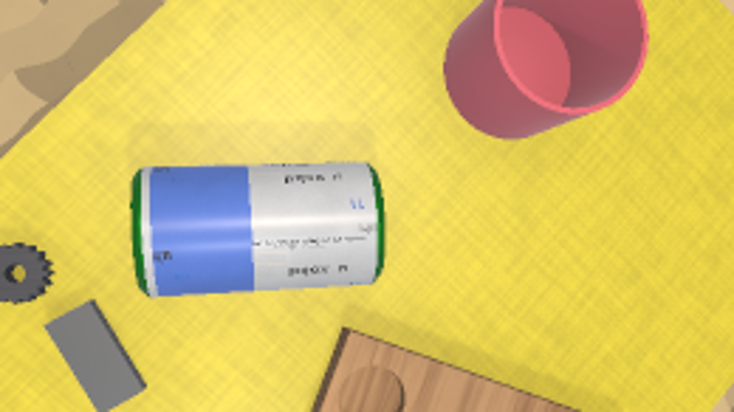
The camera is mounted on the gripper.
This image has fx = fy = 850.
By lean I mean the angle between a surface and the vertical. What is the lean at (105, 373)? 90°
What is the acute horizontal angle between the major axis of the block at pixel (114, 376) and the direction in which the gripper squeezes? 60°
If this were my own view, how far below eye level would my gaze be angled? 80°
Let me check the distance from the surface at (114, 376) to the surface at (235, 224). 110 mm
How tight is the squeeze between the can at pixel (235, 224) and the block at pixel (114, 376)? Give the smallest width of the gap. 28 mm
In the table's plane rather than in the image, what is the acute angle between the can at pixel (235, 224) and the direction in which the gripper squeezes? 3°
